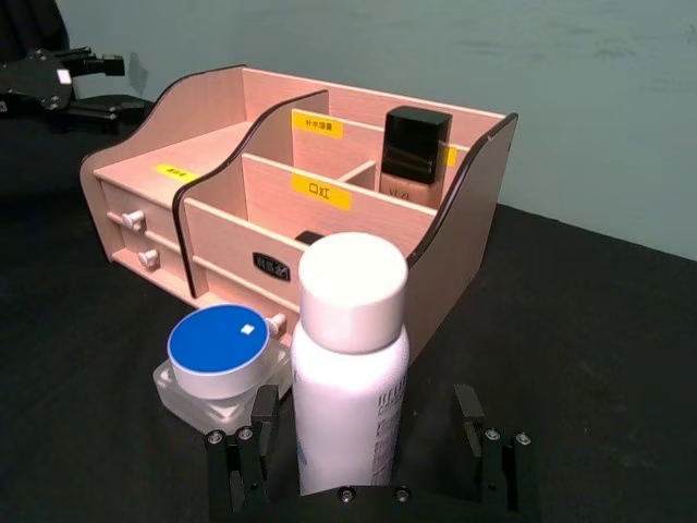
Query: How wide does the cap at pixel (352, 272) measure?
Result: About 3.2 centimetres, judging by the image.
